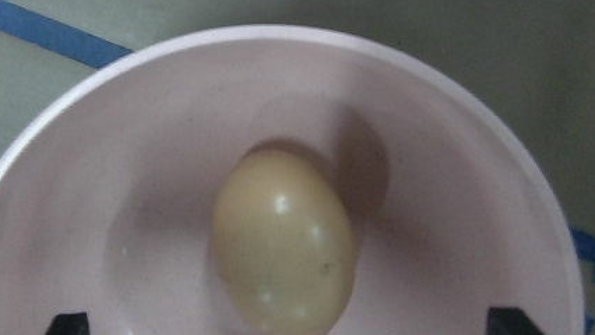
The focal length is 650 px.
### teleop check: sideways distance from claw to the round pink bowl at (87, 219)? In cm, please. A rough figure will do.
The horizontal offset in the image from the tool tip to the round pink bowl is 6 cm left.

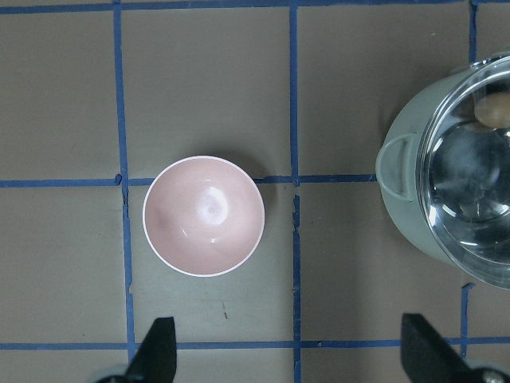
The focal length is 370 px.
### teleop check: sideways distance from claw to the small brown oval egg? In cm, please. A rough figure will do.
The horizontal offset in the image from the tool tip to the small brown oval egg is 26 cm right.

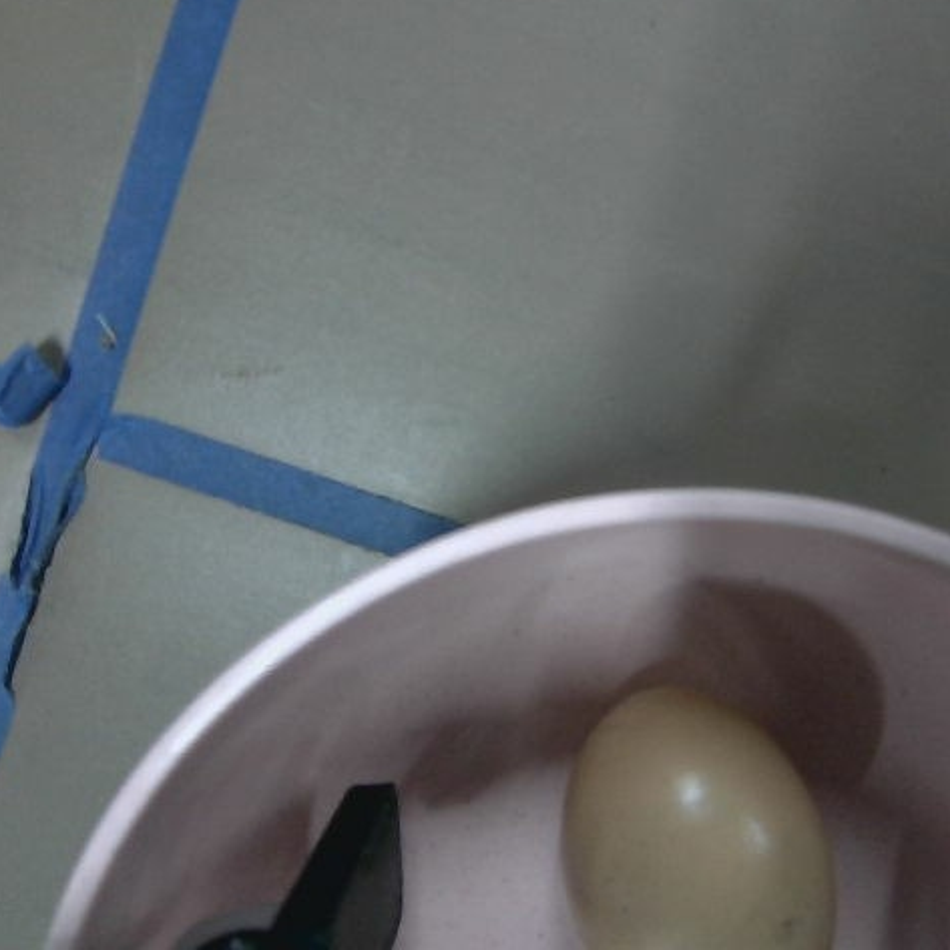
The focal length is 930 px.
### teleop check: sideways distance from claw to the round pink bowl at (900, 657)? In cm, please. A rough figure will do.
The horizontal offset in the image from the tool tip to the round pink bowl is 4 cm right.

